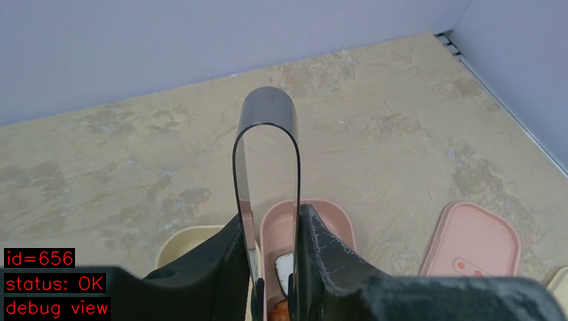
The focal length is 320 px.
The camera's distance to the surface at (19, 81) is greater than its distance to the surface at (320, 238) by 0.281 metres.
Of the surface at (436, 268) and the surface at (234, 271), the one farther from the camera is the surface at (436, 268).
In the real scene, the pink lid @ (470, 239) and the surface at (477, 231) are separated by 0.016 metres, point to point.
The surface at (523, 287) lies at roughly 0.033 metres from the camera.
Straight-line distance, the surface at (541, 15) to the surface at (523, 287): 0.647 metres.
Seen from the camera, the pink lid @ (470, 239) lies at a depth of 0.390 metres.
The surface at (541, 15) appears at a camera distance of 0.486 metres.
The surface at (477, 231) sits 0.396 metres from the camera.
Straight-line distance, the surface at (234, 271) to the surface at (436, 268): 0.355 metres.
